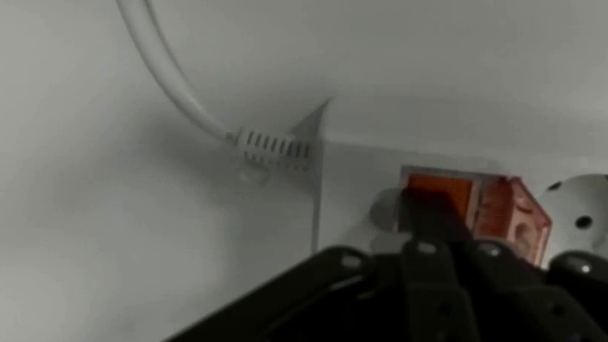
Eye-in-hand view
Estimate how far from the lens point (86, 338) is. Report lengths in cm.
27.0 cm

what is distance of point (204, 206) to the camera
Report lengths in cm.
22.7 cm

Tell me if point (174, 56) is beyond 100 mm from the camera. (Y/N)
Y

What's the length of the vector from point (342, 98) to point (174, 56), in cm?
6.3 cm

